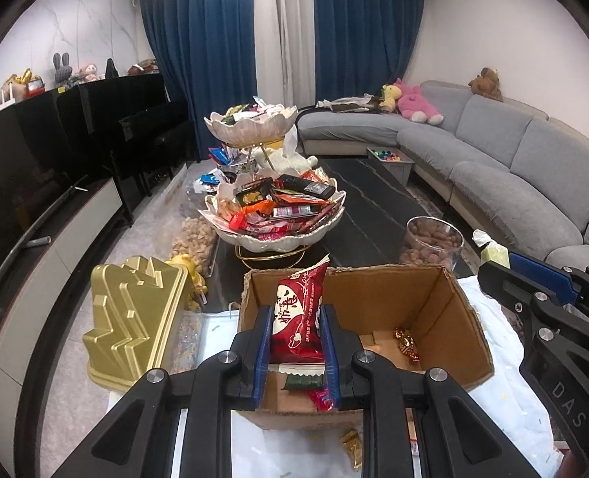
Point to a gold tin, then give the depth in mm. (x=138, y=317), 226 mm
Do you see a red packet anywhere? yes
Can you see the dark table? yes
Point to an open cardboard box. (x=448, y=320)
